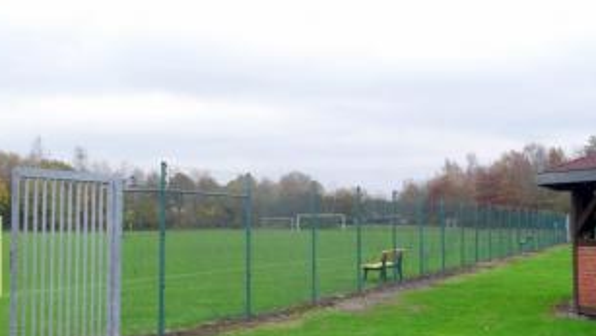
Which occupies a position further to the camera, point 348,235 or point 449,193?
point 449,193

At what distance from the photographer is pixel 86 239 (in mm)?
10832

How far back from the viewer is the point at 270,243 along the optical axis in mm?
19947

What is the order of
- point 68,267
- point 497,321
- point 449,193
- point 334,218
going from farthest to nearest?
1. point 449,193
2. point 334,218
3. point 497,321
4. point 68,267

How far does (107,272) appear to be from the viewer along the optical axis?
11.2 m

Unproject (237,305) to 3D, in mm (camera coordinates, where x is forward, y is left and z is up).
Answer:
(16485, 1090, -2493)

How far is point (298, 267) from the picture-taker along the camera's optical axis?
962 inches

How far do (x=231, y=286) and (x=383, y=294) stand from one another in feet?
11.7

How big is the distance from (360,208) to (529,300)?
484cm

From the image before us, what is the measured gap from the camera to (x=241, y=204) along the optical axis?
52.4 feet

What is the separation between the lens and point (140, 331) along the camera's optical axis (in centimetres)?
1314

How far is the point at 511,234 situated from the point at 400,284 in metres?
18.6

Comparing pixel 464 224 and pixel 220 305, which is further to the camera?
pixel 464 224

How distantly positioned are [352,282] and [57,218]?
41.7ft

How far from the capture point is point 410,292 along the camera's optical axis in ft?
64.7

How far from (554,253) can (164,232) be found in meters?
30.3

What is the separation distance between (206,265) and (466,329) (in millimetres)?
10626

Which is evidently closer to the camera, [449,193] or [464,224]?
[464,224]

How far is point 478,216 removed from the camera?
108 ft

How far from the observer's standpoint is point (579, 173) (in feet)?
46.1

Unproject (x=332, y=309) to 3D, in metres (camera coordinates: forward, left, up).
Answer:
(16.13, -0.61, -2.50)

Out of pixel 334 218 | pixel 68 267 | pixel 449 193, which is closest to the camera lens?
pixel 68 267

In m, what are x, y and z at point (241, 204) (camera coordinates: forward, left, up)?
(15.98, 0.99, -0.65)
